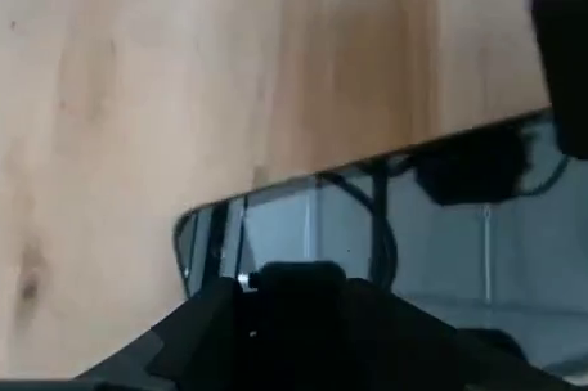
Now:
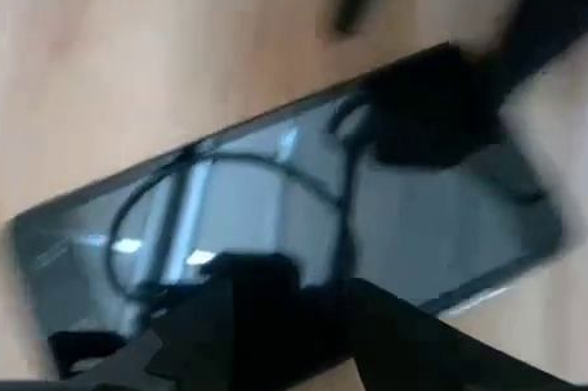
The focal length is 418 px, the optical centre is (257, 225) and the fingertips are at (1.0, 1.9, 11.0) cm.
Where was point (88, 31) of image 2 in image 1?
[117, 94]
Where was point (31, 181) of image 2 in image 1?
[82, 237]
